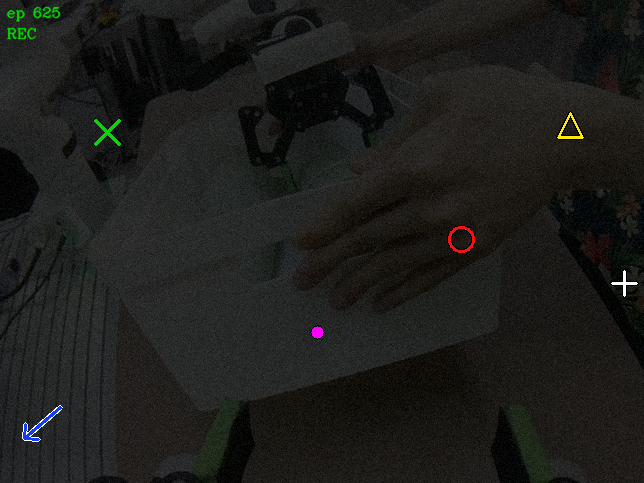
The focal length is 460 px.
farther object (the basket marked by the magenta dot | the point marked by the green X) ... the point marked by the green X
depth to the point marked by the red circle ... 22 cm
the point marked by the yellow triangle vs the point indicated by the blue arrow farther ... the point indicated by the blue arrow
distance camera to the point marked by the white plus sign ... 52 cm
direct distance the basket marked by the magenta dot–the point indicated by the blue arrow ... 62 cm
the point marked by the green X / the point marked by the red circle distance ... 255 cm
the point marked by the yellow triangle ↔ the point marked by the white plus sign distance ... 45 cm
